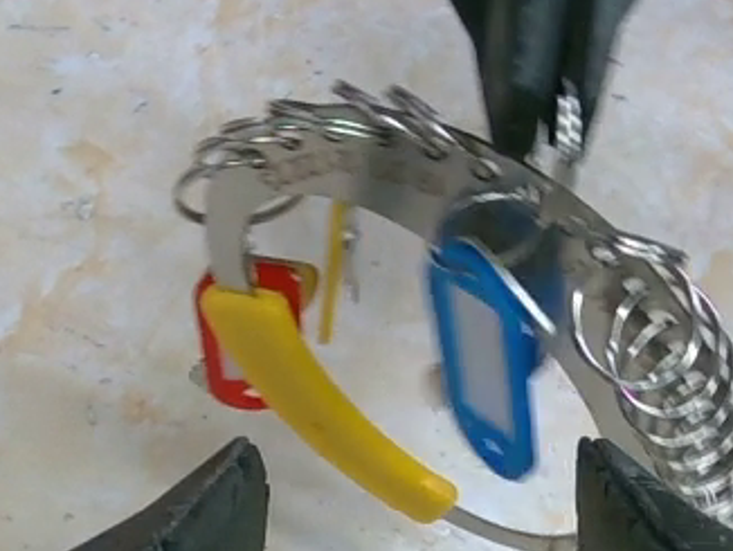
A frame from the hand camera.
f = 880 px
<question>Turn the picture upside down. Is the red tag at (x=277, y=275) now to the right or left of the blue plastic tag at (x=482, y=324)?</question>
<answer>Right.</answer>
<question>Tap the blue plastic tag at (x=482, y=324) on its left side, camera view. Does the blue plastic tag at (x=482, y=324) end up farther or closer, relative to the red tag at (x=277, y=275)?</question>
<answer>Farther.</answer>
